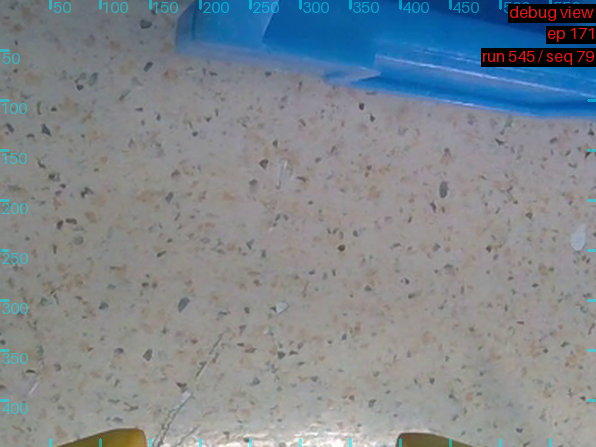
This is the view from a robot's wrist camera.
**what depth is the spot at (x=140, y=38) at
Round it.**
17 cm

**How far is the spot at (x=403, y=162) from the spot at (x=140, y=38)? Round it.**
9 cm

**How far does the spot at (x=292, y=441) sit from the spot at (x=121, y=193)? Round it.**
10 cm

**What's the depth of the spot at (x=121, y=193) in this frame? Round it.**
17 cm

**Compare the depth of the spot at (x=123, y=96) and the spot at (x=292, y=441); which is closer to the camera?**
The spot at (x=123, y=96)

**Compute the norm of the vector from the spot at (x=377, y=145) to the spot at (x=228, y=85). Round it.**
5 cm

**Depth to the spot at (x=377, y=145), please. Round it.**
20 cm

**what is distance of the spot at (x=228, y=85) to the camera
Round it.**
18 cm

